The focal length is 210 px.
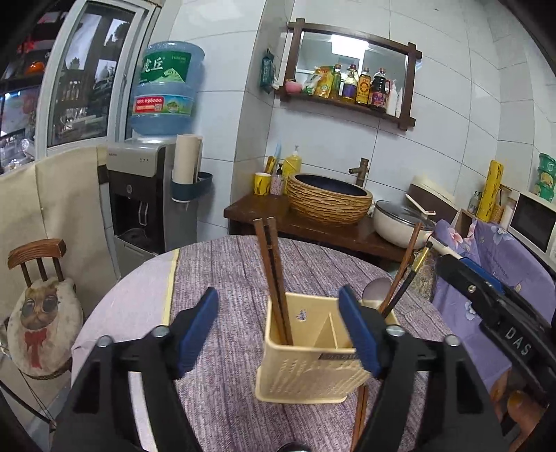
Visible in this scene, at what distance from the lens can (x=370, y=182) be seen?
1.071 meters

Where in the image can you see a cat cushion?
(38, 320)

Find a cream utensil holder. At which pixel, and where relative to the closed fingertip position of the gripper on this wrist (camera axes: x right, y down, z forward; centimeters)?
(309, 355), offset (2.7, 6.8, 2.7)

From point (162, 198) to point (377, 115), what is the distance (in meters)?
1.043

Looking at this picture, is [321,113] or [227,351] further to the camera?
[321,113]

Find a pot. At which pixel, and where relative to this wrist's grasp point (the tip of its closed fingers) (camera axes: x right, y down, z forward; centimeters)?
[400, 223], offset (44.2, -7.3, 55.5)

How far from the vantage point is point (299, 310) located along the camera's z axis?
22.2cm

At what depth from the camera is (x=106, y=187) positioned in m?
0.657

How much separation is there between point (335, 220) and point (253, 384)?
65.8 centimetres

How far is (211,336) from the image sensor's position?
0.993 ft

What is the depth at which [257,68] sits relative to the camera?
0.689m

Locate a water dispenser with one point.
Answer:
[146, 195]

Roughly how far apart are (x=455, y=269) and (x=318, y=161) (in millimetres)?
1072

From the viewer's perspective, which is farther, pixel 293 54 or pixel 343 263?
pixel 293 54

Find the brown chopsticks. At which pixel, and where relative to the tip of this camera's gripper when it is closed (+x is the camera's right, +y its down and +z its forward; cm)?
(271, 271), offset (-0.6, 0.0, 5.9)

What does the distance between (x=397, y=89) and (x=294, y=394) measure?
4.293 ft

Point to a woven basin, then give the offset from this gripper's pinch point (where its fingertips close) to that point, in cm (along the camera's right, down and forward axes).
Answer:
(330, 202), offset (18.8, -14.7, 61.7)

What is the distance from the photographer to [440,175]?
938mm

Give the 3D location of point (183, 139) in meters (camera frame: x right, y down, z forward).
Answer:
(-0.304, -0.300, 0.584)

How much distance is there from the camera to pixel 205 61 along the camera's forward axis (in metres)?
0.644

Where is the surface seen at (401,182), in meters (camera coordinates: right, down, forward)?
(0.686, -0.287, 1.023)

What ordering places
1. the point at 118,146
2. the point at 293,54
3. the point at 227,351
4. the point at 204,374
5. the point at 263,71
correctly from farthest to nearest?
the point at 293,54, the point at 263,71, the point at 118,146, the point at 227,351, the point at 204,374

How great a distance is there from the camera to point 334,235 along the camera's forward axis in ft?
2.487
